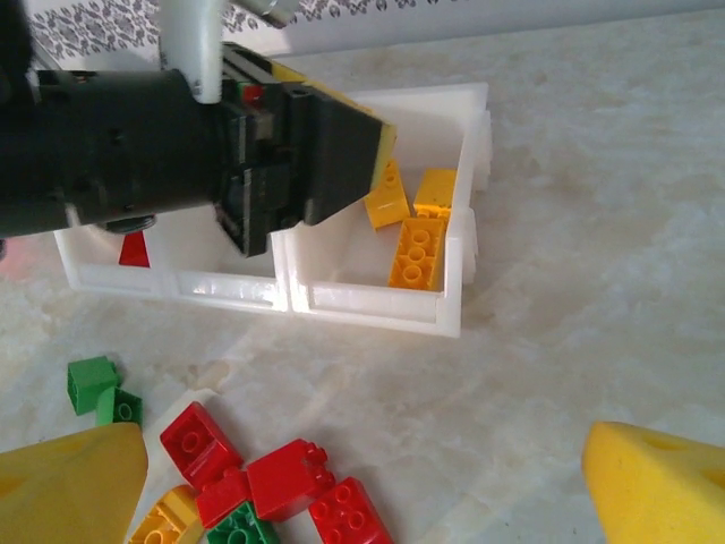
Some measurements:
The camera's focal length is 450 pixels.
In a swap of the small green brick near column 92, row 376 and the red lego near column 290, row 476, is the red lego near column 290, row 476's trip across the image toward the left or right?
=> left
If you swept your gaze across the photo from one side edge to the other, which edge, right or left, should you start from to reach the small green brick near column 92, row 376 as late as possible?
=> right
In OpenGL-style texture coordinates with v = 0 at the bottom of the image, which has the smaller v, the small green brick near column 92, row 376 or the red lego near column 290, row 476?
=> the red lego
